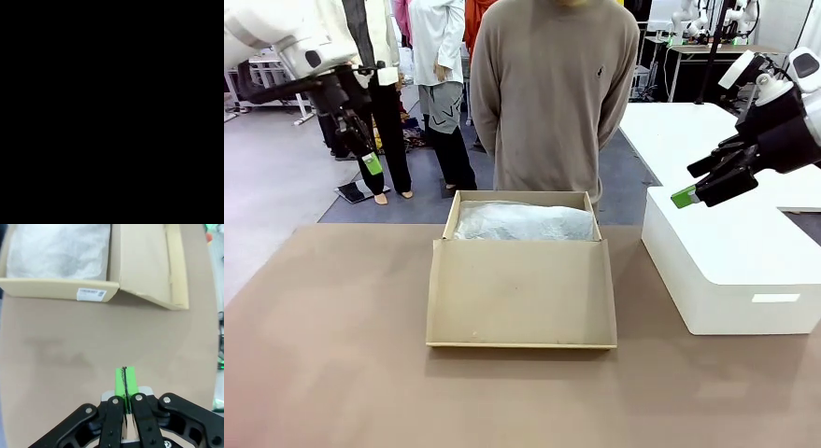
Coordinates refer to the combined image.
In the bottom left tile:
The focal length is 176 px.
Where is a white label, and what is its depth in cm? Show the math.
Position in the image: (91, 293)
Edges: (77, 294), (104, 295)
Apparent size = √((104 - 77)² + (295 - 294)²) = 27 px
True size ≈ 5.0 cm
Depth = focal length × true size / apparent size = 176 × 5.0 / 27 = 32.6 cm
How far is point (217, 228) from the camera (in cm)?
61.0
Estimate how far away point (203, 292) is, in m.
0.45
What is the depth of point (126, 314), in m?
0.40
